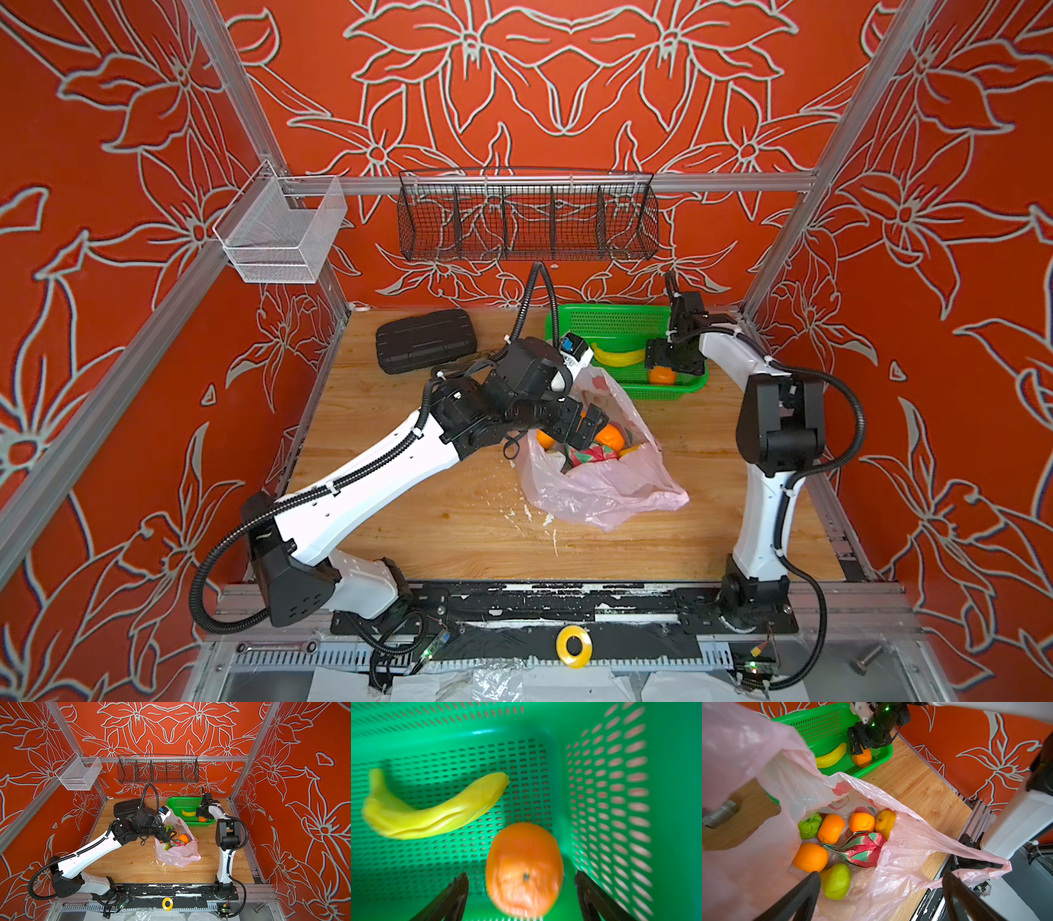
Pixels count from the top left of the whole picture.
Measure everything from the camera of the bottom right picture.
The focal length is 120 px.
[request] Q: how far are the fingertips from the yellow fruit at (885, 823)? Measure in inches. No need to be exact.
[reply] Distance is 10 in.
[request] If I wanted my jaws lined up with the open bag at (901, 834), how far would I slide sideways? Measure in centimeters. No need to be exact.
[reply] Approximately 5 cm to the right.
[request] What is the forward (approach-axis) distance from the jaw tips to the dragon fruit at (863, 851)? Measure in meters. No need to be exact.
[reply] Roughly 0.16 m ahead of the tips.
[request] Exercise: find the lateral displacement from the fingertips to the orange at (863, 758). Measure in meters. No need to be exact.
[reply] About 0.05 m to the left, I think.
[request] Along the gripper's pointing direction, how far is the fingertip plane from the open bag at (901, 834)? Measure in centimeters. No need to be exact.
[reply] Approximately 16 cm.
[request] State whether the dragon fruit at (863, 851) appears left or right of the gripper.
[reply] Left, judging by the image.
